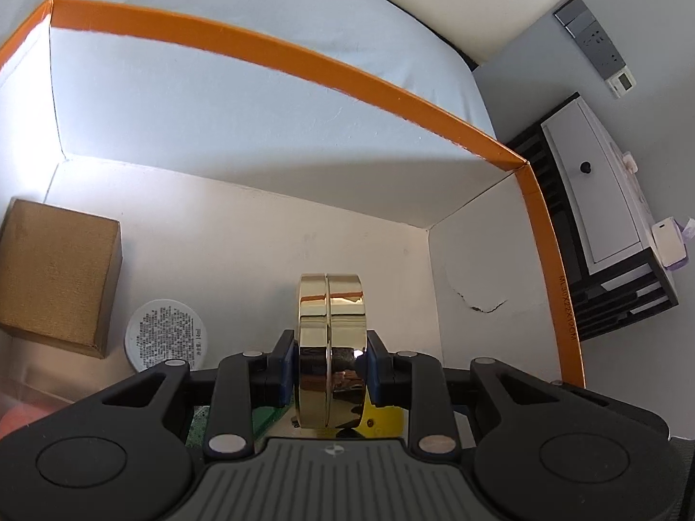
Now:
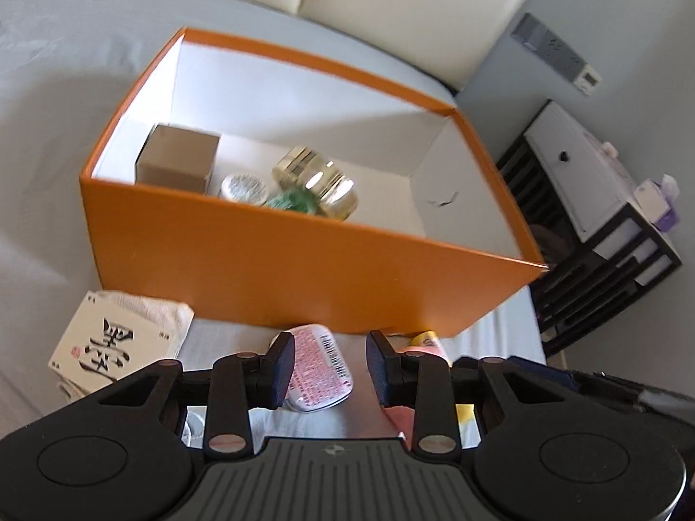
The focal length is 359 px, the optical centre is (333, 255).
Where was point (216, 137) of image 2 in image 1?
[113, 222]
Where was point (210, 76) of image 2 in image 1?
[113, 83]
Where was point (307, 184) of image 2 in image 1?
hidden
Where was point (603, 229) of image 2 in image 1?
[615, 267]
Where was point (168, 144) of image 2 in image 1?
[31, 258]
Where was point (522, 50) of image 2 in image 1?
[561, 34]
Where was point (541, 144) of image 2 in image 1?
[559, 141]
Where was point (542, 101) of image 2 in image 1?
[569, 93]
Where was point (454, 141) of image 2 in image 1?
[514, 215]
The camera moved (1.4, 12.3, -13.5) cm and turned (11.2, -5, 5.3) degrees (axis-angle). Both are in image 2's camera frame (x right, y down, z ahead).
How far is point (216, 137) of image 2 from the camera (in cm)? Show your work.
Match in image 1: (113, 222)
Lens distortion: too large to triangulate
Depth ≈ 28.0 cm
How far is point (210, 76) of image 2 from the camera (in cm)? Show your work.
Match in image 1: (113, 83)
Lens distortion: too large to triangulate
Depth ≈ 29.4 cm
